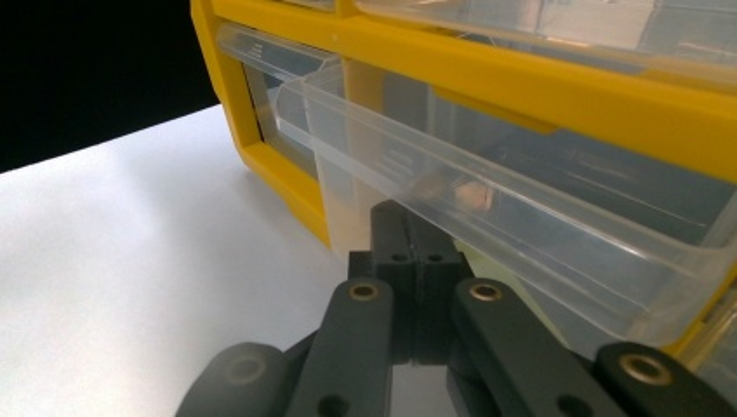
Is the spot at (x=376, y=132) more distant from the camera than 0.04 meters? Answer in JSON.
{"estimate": true}
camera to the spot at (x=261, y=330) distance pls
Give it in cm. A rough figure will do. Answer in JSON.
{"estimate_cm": 17}
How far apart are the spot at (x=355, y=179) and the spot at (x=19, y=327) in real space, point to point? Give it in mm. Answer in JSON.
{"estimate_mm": 190}
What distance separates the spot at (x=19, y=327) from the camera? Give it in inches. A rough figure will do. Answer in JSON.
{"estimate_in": 7}
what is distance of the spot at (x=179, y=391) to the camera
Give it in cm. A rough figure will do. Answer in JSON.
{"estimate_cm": 15}
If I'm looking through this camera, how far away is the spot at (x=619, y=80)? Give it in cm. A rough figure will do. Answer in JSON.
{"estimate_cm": 7}
